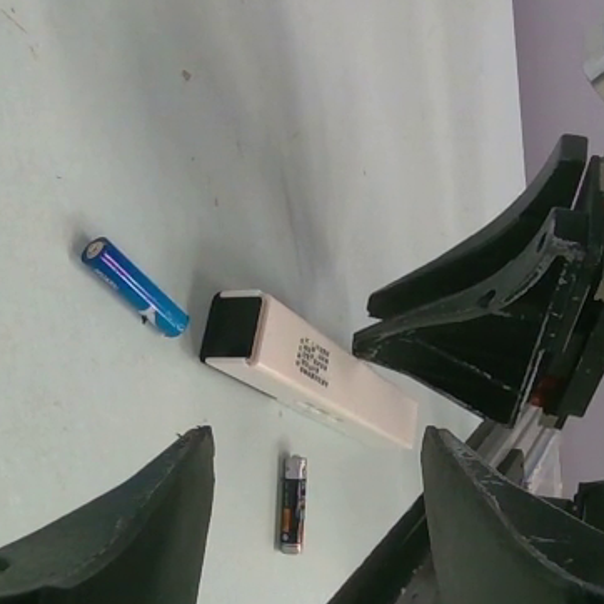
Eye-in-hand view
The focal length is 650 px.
Relative to my fingers, the blue battery is on my left.
